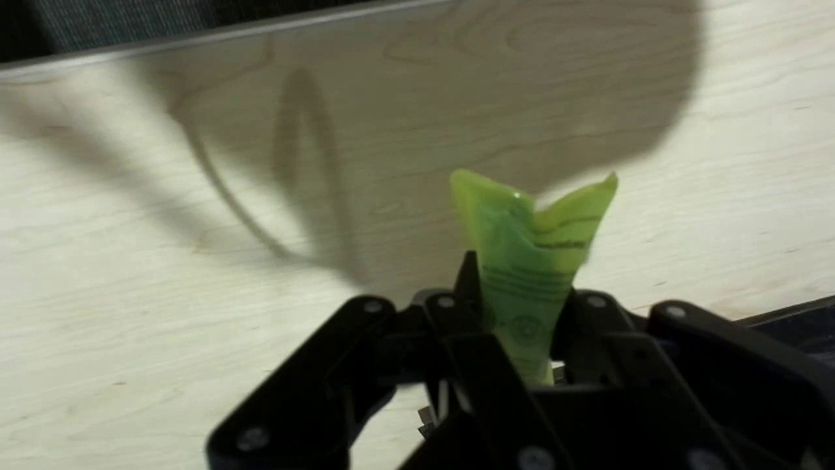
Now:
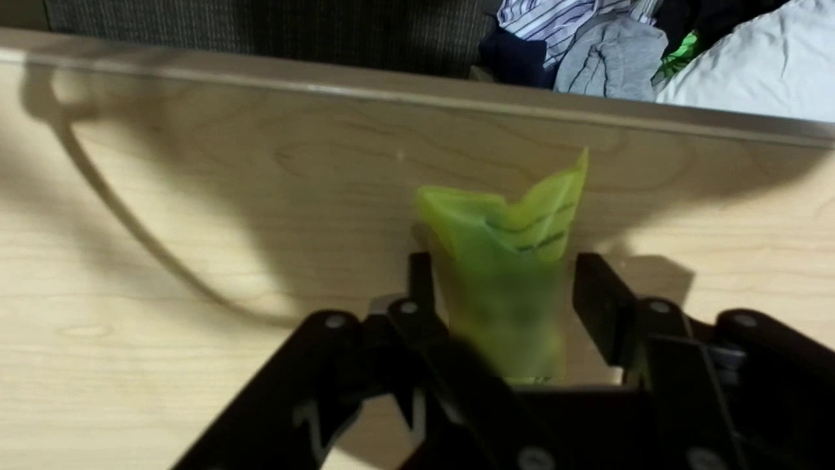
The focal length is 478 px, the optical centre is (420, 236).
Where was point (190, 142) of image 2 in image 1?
[456, 43]
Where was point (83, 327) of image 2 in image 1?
[385, 206]
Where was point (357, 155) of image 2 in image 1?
[559, 23]
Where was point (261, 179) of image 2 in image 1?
[498, 59]
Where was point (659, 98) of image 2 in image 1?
out of view
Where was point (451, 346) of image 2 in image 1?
on the gripper
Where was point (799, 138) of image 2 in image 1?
out of view
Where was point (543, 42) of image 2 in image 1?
out of view
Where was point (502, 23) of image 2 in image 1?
out of view
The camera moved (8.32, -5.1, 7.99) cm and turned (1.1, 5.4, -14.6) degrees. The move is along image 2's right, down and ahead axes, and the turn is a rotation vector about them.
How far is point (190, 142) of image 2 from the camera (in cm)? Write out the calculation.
In image 1: (456, 43)
Lens distortion: small
Corrected for the turn = (456, 43) rotated by (-1.1, -5.4, 14.6) degrees = (457, 64)
Disparity in x = 457 − 190 = 267 px
Pixels from centre = 457 − 420 = 37 px
Depth = (focal length × move right − pixels from centre × move ahead) ÷ disparity = (478 × 8.32 − 37 × 7.99) ÷ 267 = (3976.96 − 295.63) ÷ 267 = 3681.33 ÷ 267 = 13.8 cm
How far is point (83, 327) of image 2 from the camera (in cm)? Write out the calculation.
In image 1: (385, 206)
Lens distortion: small
Corrected for the turn = (385, 206) rotated by (-1.1, -5.4, 14.6) degrees = (347, 201)
Disparity in x = 347 − 83 = 264 px
Pixels from centre = 347 − 420 = -73 px
Depth = (focal length × move right − pixels from centre × move ahead) ÷ disparity = (478 × 8.32 − (-73) × 7.99) ÷ 264 = (3976.96 − (-583.27)) ÷ 264 = 4560.23 ÷ 264 = 17.3 cm
